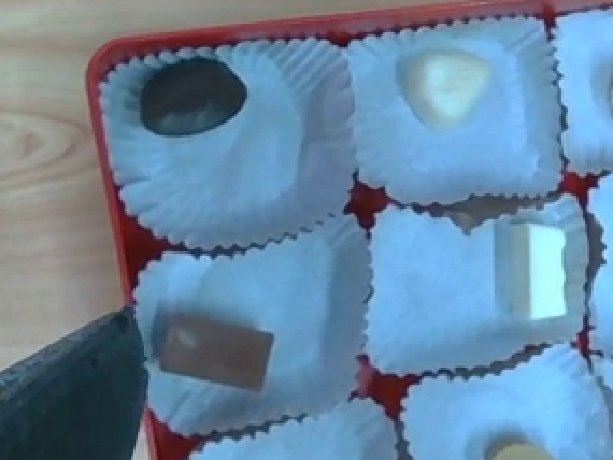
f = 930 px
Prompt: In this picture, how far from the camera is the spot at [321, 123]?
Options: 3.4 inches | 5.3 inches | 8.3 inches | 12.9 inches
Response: 12.9 inches

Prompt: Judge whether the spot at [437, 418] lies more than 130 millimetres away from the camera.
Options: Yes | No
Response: Yes

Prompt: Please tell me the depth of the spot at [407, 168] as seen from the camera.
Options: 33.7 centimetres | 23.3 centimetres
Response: 33.7 centimetres

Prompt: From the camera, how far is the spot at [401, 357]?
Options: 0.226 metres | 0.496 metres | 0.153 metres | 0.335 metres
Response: 0.335 metres

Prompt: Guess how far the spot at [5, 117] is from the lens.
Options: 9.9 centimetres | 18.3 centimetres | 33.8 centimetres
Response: 33.8 centimetres

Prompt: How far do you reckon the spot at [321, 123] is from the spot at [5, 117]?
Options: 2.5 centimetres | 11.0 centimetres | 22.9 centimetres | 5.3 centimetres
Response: 11.0 centimetres

